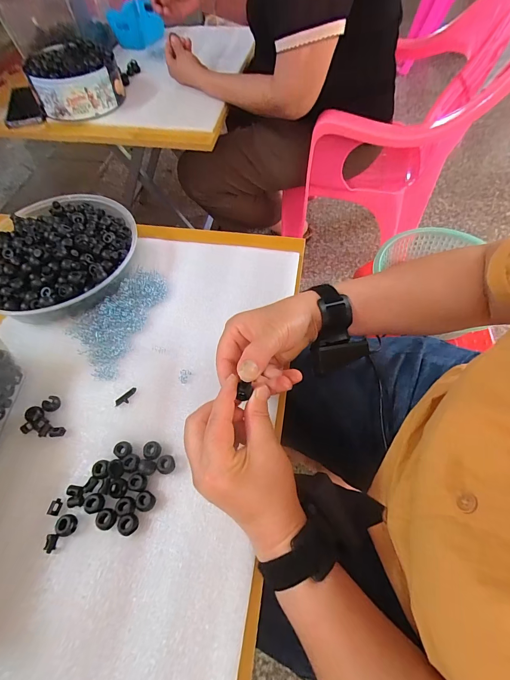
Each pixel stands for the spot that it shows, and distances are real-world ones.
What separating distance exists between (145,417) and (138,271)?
8.32 inches

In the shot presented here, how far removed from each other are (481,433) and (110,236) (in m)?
0.47

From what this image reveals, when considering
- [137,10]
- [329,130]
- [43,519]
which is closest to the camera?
[43,519]

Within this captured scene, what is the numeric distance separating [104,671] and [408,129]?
2.918ft

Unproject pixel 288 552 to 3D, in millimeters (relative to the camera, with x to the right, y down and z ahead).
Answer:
(26, 165, 261)

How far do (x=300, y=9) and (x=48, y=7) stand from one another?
1.978ft

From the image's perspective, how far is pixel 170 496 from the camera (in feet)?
1.06

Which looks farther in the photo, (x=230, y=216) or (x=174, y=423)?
(x=230, y=216)

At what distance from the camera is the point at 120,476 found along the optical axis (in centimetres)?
32.7

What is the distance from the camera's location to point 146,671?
257mm

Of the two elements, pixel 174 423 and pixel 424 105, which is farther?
pixel 424 105

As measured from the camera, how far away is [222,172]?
78.4cm

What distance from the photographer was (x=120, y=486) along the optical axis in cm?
32.3

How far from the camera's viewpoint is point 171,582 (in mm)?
287

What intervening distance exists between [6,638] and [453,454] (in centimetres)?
37.8

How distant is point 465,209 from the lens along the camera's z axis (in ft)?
3.88

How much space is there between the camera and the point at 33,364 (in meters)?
0.41

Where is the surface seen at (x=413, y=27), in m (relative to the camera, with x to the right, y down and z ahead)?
(0.739, -1.457, 1.567)

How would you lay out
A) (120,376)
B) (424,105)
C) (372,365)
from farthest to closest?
(424,105) > (372,365) > (120,376)

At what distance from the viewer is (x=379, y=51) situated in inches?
25.13

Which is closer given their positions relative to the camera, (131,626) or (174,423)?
(131,626)

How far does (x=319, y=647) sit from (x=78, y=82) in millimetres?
905

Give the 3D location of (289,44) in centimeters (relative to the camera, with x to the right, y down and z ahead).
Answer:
(5.7, -49.8, 56.5)
